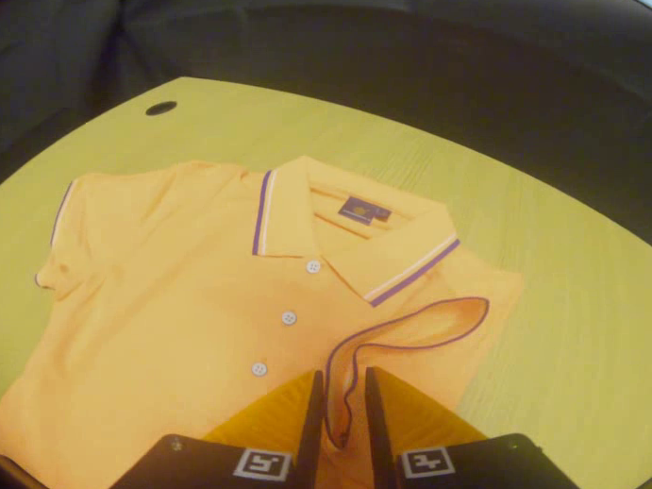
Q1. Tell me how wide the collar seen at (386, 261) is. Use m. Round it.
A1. 0.15 m

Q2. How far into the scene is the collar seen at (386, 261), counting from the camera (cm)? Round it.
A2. 22 cm

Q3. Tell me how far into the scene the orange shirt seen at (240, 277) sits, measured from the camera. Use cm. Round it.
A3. 20 cm

